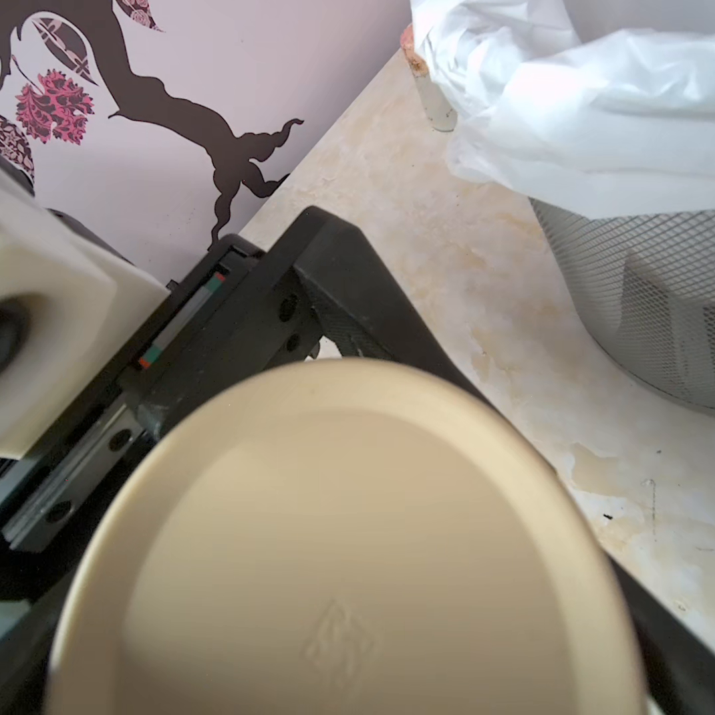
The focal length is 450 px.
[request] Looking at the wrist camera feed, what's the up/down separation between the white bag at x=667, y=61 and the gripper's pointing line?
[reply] 87 millimetres up.
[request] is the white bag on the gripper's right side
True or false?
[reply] True.
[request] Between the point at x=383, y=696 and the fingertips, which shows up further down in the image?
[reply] The point at x=383, y=696.
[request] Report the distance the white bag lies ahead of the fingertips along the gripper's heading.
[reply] 49 millimetres.
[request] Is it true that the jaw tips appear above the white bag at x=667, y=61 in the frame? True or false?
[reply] False.
